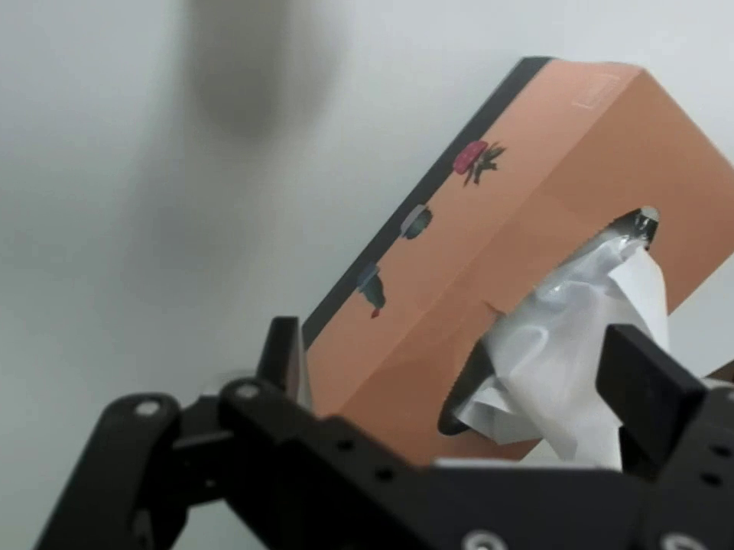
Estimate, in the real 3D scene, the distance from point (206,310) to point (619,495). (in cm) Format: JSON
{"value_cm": 33.4}

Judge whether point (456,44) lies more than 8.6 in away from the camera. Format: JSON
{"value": true}

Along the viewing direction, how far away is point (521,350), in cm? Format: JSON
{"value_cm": 27.3}

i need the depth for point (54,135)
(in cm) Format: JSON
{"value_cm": 32.6}

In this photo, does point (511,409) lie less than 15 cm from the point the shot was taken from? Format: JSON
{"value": false}

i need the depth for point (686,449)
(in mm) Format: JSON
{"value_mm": 93}

